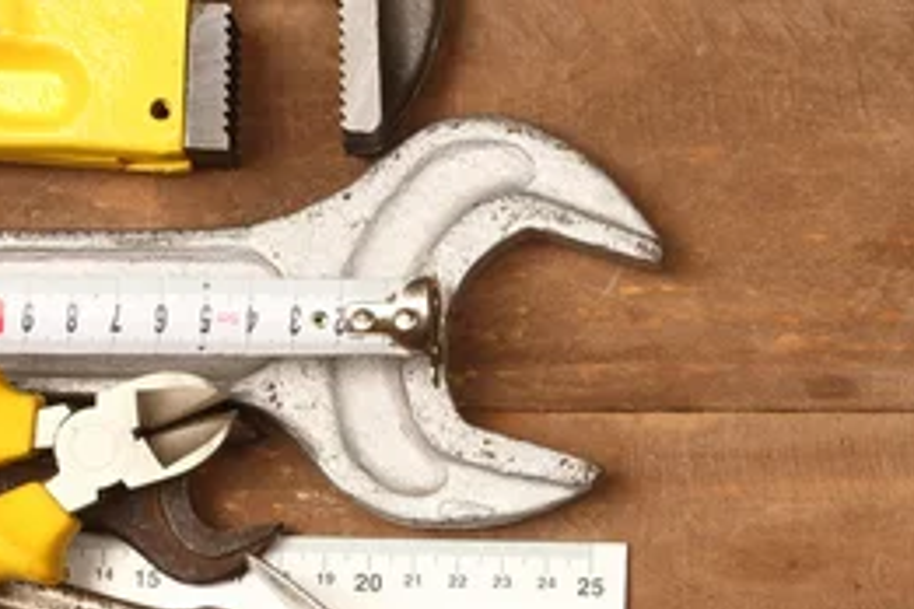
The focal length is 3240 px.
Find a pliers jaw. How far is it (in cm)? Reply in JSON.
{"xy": [131, 435], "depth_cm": 71.7}
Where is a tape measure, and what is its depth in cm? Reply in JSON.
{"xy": [134, 316], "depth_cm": 73.4}
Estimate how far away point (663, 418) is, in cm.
75.3
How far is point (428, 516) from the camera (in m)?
0.737
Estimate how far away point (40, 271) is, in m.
0.742
